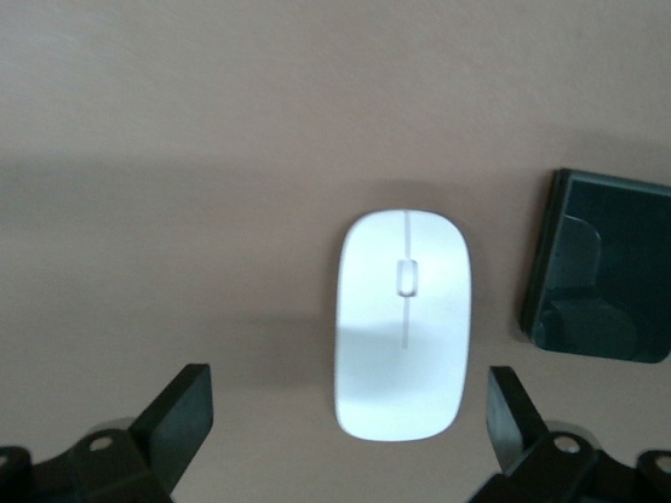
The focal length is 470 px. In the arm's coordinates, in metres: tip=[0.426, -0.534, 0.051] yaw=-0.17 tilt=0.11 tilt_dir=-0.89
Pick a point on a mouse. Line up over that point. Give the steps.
Mouse: pixel (403, 309)
Going straight down, the gripper lands at: (347, 349)
Gap right in the picture ≈ 0.023 m
Gap up in the picture ≈ 0.017 m
Picture right, in the arm's axes = (cos(yaw), sin(yaw)) = (cos(-0.17), sin(-0.17)) = (0.986, -0.169)
Picture up, in the arm's axes = (-sin(yaw), cos(yaw)) = (0.169, 0.986)
Move = gap right × picture right + gap up × picture up = 0.023 × (0.986, -0.169) + 0.017 × (0.169, 0.986) = (0.026, 0.013) m
New position = tip + move = (0.426, -0.534) + (0.026, 0.013) = (0.452, -0.521) m
Length of the move = √(0.026² + 0.013²) = 0.029 m
Lined up before the move (within 0.02 m)? 0.029 ≥ 0.02, so no
